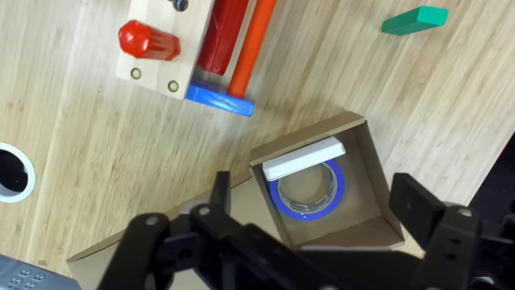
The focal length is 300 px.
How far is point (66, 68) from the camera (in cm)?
40.5
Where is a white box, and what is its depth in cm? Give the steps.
Location: (303, 158)
Edges: (264, 173), (342, 143)
Span in the image = √((342 - 264)² + (173 - 143)²) = 84 px
Physical span ≈ 9.2 cm
Depth = focal length × physical span / span in the image = 300 × 9.2 / 84 = 32.9 cm
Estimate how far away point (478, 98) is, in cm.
40.4
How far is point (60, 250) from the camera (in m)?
0.47
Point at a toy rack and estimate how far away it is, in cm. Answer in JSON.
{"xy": [191, 40], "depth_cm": 27.8}
